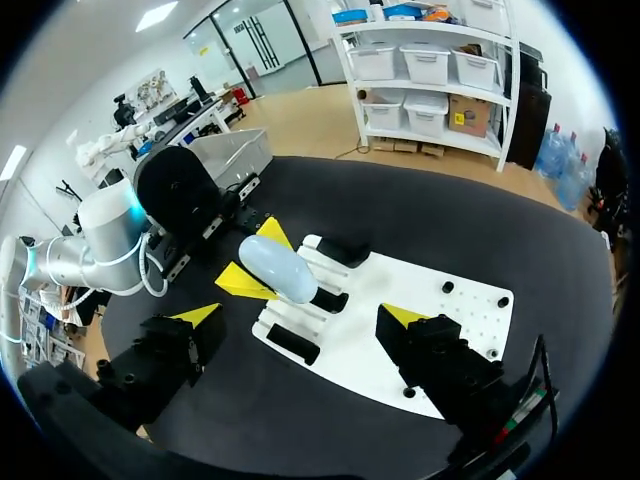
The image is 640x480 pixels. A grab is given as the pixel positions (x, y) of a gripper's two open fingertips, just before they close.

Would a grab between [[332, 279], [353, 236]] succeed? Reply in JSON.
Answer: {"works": true}

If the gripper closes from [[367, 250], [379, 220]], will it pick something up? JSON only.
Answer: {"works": false, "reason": "finger_hits_object"}

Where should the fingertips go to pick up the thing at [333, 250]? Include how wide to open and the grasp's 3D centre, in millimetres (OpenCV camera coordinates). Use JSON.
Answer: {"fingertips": [[337, 274], [350, 241]], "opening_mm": 46, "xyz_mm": [44, 29, 253]}

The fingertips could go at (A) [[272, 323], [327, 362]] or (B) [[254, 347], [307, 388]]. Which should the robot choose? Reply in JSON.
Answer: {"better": "A", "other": "misses"}

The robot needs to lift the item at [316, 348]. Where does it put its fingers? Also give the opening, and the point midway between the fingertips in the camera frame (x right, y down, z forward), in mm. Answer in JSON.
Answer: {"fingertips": [[286, 359], [308, 328]], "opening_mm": 45, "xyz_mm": [-11, 122, 210]}

